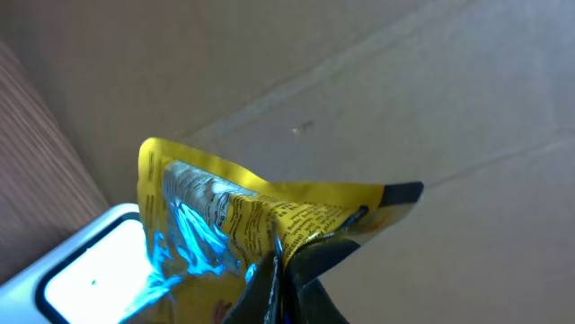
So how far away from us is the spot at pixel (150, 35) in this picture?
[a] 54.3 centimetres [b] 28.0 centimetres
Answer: [b] 28.0 centimetres
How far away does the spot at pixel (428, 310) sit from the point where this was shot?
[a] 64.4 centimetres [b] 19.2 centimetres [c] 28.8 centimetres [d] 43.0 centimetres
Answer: [c] 28.8 centimetres
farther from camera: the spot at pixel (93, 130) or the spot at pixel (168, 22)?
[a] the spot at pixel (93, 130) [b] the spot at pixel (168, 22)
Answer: [a] the spot at pixel (93, 130)
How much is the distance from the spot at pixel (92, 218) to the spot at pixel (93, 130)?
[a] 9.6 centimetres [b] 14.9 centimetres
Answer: [a] 9.6 centimetres
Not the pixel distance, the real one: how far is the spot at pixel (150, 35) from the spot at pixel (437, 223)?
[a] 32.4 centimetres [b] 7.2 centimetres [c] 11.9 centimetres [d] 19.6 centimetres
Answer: [a] 32.4 centimetres
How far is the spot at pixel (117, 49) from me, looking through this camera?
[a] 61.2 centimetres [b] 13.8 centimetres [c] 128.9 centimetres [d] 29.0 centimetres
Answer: [d] 29.0 centimetres
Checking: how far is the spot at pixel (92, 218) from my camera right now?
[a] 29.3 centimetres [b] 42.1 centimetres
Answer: [a] 29.3 centimetres
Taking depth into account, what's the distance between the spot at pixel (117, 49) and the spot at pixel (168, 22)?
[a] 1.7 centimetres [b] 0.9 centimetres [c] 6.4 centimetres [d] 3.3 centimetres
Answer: [c] 6.4 centimetres
